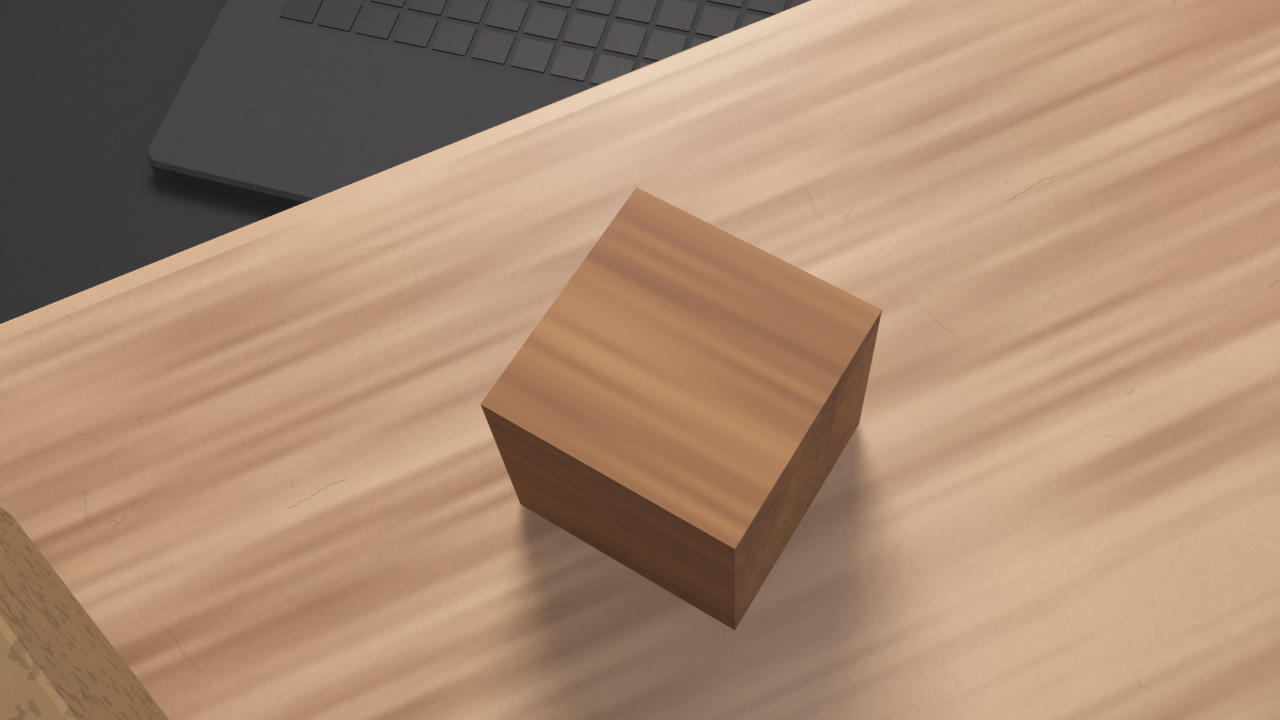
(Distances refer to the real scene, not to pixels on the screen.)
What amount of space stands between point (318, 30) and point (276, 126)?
0.06 m

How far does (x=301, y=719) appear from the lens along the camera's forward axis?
0.22 meters

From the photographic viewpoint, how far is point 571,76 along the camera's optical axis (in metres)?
0.63

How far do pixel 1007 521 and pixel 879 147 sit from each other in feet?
0.24

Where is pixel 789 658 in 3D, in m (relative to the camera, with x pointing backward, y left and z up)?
(-0.216, -0.023, -0.046)

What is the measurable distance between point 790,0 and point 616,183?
418 mm

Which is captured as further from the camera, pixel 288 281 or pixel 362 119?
pixel 362 119

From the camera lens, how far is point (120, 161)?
0.65 metres

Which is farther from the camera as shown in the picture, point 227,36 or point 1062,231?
point 227,36

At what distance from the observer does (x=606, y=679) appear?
0.710 feet

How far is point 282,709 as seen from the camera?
21.7 centimetres

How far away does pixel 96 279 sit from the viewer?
2.032 feet

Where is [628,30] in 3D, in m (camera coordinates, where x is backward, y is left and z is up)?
(-0.642, 0.005, 0.149)

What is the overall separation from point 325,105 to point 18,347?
0.40 m

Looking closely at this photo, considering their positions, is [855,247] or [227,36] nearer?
[855,247]

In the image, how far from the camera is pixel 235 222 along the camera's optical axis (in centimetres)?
62.8

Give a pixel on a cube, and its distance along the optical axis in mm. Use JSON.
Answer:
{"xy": [684, 403], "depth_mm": 192}

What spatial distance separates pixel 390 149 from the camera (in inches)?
24.51
